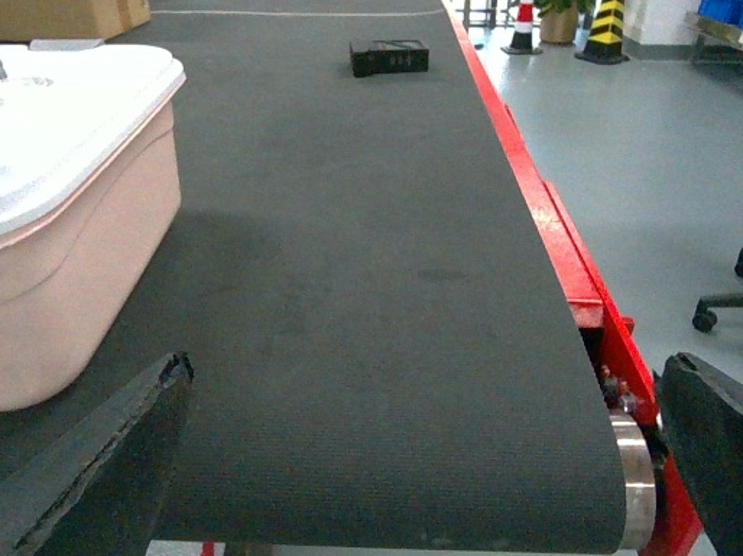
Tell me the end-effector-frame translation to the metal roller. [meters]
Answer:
The fingertips need to go 0.152 metres right, 0.219 metres down and 0.175 metres forward.
